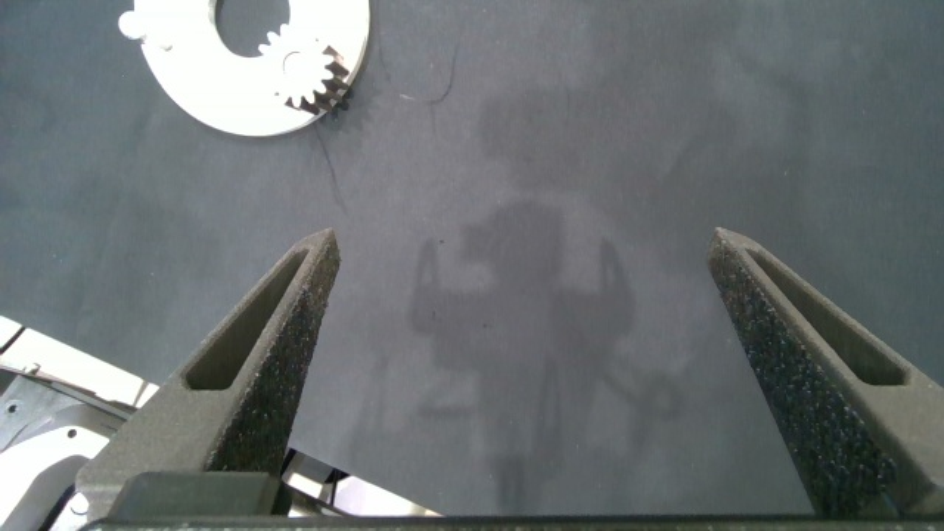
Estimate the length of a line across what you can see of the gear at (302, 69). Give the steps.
Real span ≈ 3.7 cm
Edges: (277, 95), (327, 45)
Span in the image = √((327 − 277)² + (95 − 45)²) = 71 px
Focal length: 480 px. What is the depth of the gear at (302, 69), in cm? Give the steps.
Distance = focal length × real span / span in the image = 480 × 3.7 / 71 = 25.0 cm
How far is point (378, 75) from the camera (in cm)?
27.9
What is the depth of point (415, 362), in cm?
29.9
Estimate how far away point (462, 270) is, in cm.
28.9
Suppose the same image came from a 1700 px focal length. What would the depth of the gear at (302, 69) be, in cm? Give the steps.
Distance = focal length × real span / span in the image = 1700 × 3.7 / 71 = 88.6 cm
